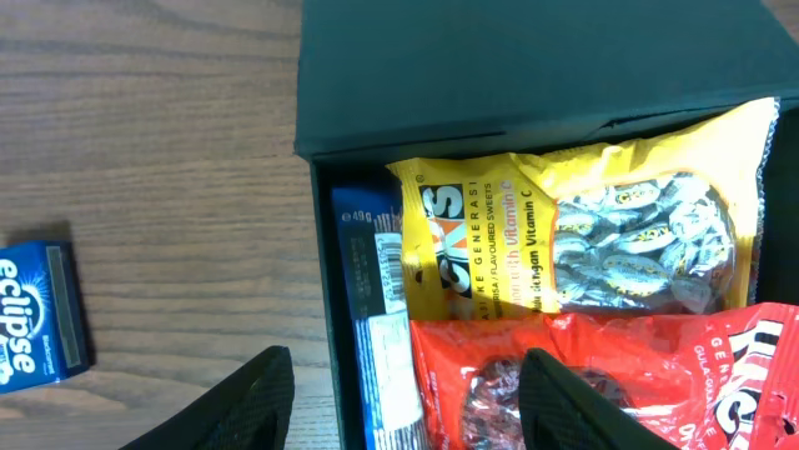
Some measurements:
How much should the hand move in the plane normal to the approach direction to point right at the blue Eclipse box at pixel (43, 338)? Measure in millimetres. The alignment correction needed for the blue Eclipse box at pixel (43, 338) in the gripper's frame is 191 millimetres to the left and 75 millimetres down.
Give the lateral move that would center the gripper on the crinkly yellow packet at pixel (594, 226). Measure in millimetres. 83 millimetres to the right or so.
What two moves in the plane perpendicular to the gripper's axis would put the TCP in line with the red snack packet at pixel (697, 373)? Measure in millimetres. Go 105 millimetres to the right and 38 millimetres down.
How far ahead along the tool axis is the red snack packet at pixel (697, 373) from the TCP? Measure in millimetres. 35 millimetres forward.
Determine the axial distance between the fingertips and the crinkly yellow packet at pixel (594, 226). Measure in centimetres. 8.6 centimetres ahead.
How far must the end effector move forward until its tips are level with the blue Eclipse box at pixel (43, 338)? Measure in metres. 0.094 metres from the fingertips.
